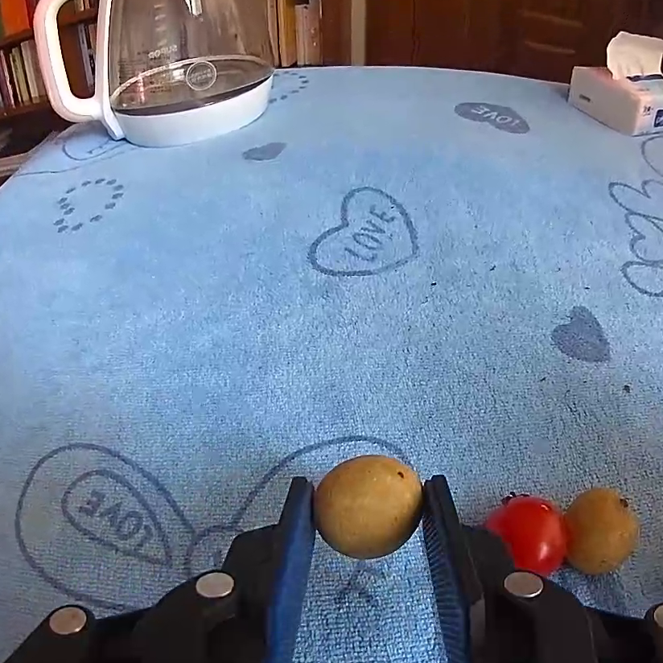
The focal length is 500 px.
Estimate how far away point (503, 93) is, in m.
0.453
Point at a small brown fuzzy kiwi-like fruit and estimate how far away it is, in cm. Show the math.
Position in the image: (371, 496)
Endpoints: (368, 455), (368, 558)
Apparent size = 558 - 455 = 103 px
Real size ≈ 2.5 cm
Depth = focal length × real size / apparent size = 500 × 2.5 / 103 = 12.1 cm
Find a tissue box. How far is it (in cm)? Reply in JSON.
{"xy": [648, 104], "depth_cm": 38.7}
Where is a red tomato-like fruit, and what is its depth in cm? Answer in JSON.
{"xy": [532, 529], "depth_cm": 13.6}
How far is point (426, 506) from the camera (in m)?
0.117
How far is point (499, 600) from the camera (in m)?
0.076
